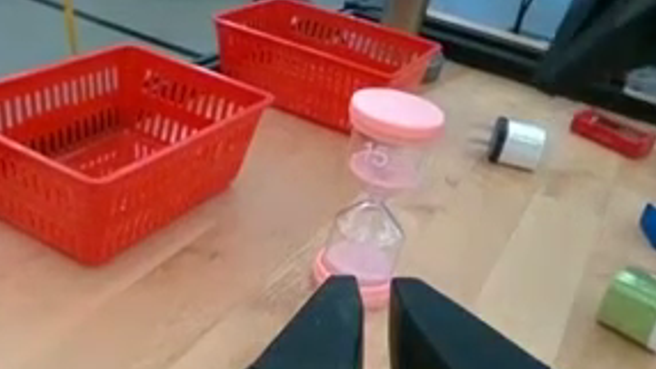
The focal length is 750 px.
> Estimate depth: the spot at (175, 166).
0.368 m
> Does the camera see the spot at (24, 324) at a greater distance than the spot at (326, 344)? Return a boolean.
true
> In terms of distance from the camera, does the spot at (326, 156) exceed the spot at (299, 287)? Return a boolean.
true
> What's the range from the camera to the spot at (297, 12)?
0.616 m
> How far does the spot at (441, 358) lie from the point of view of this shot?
0.080 m
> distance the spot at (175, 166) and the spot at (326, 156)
0.157 m
